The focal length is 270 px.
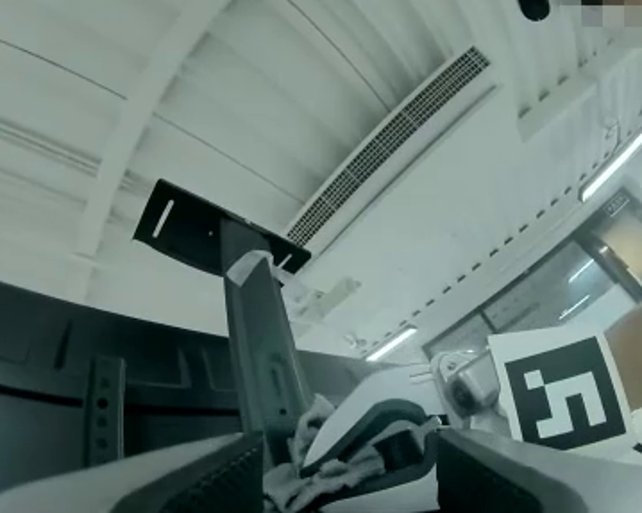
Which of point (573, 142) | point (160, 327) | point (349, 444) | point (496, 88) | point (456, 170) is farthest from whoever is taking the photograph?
point (573, 142)

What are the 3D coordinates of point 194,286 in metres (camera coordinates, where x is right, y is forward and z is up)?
(-0.909, 1.859, -0.197)

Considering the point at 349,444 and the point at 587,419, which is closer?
the point at 587,419

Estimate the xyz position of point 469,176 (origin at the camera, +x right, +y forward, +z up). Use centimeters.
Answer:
(88.8, 151.0, 51.9)

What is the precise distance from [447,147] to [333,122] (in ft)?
2.02

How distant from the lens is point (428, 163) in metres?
1.38

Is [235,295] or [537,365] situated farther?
[235,295]

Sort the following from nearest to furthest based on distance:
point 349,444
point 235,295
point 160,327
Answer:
1. point 349,444
2. point 235,295
3. point 160,327

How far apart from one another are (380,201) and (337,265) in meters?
0.50

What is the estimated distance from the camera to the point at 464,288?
3.16 m

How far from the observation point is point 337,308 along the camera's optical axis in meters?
2.43

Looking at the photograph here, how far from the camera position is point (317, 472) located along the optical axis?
13.7cm

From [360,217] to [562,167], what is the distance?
2451mm

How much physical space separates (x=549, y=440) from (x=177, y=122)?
152.7 cm

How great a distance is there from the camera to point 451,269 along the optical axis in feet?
9.48

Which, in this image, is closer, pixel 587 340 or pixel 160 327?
pixel 587 340

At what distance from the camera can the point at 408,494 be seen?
116mm

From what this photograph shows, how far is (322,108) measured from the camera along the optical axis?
1.34 meters

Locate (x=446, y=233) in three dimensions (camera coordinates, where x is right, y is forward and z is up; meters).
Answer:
(1.159, 2.384, 0.244)

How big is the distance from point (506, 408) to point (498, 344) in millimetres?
35

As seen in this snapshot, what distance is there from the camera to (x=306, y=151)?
1481mm

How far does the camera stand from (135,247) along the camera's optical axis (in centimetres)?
150.2

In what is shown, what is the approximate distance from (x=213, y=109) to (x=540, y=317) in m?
3.83
